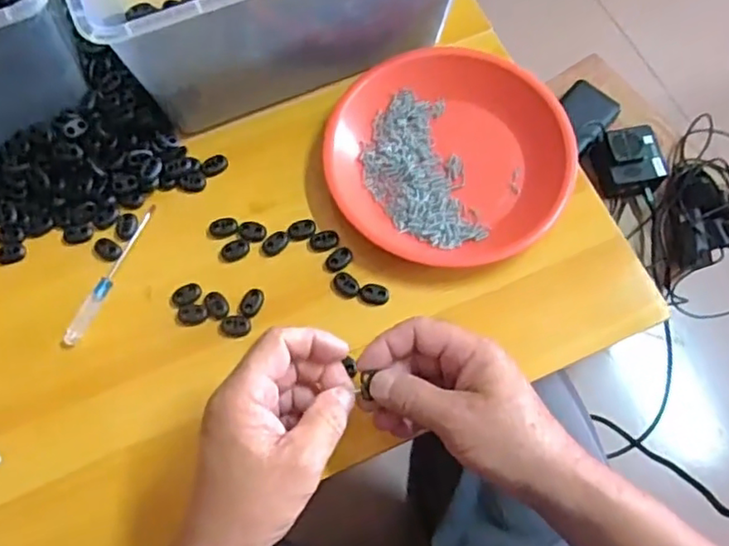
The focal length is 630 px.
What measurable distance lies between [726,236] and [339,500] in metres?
0.607

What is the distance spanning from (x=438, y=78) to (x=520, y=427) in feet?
1.020

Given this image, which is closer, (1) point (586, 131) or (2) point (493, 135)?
(2) point (493, 135)

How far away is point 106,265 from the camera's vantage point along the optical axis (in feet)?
1.636

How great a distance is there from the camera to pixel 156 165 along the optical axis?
0.517 metres

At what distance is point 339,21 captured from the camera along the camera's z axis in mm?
491

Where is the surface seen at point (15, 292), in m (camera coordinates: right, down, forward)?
(-0.266, 0.015, 0.496)

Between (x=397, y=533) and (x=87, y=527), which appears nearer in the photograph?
(x=87, y=527)

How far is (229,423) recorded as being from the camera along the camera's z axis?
33.9 cm

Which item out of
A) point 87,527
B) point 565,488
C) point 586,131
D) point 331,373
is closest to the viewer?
point 565,488

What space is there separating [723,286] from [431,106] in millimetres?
545

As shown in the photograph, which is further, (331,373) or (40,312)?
(40,312)

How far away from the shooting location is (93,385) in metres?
0.466

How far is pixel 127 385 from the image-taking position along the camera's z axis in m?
0.462

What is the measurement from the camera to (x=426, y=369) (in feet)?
1.321

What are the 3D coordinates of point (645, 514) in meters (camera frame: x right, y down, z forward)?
(0.150, 0.129, 0.329)

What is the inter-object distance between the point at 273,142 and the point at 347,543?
1.897ft

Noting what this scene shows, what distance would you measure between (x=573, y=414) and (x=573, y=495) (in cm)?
19.4

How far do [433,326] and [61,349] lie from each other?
28.3cm

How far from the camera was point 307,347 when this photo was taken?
368 millimetres

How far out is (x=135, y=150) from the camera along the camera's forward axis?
517 millimetres

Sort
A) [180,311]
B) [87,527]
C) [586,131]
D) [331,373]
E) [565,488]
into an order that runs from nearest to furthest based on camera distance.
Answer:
[565,488] → [331,373] → [87,527] → [180,311] → [586,131]

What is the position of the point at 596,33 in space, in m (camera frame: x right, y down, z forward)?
(0.454, -0.470, 1.213)
